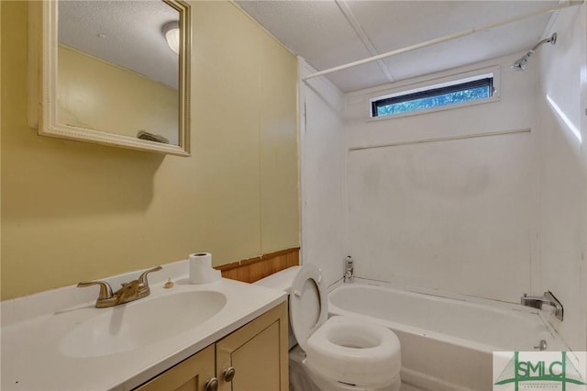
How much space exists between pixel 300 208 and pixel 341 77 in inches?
50.7

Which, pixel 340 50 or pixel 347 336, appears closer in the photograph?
pixel 347 336

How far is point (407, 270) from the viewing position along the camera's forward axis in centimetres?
240

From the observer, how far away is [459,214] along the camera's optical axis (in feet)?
7.20

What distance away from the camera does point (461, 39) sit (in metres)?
1.79

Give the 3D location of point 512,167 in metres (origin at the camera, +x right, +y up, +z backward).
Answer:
(1.70, 0.22, -2.01)

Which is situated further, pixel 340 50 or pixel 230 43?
pixel 340 50

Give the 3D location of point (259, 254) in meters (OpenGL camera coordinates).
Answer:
(-0.21, -0.36, -1.59)

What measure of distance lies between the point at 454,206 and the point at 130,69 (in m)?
2.42

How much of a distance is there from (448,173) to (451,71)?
87 cm

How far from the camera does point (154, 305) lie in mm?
935

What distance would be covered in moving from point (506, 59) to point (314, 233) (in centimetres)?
204

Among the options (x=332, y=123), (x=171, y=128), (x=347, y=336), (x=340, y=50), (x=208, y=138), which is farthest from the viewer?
(x=332, y=123)

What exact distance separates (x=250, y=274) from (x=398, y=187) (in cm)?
165

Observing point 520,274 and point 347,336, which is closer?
point 347,336

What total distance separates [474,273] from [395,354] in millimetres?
1316

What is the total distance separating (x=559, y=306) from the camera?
58.7 inches

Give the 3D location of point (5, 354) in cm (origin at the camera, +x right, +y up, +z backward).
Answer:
(-69, -38, -61)

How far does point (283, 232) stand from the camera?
5.95 ft

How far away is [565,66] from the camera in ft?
4.68

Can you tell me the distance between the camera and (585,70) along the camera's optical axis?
119cm

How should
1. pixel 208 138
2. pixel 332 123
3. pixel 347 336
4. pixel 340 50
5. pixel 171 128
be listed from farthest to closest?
pixel 332 123 → pixel 340 50 → pixel 347 336 → pixel 208 138 → pixel 171 128

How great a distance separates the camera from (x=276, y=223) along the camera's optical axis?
5.74 ft
